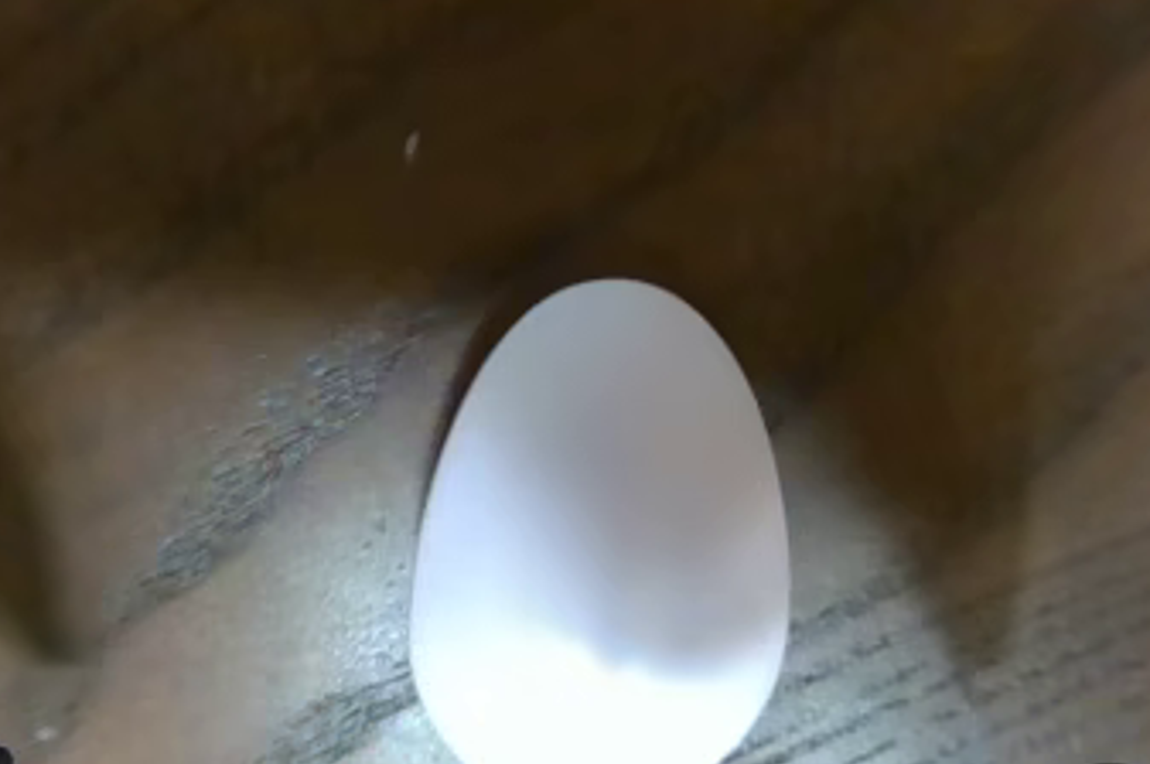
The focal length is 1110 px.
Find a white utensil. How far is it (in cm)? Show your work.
Pixel: (602, 544)
Endpoints: (414, 666), (776, 666)
Size in the image = 776 - 414 = 362 px
Actual size: about 3.3 cm
Distance = focal length * actual size / size in the image = 1110 * 3.3 / 362 = 10.1 cm
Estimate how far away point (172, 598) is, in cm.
10.5
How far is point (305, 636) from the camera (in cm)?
10.6
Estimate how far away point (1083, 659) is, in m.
0.106
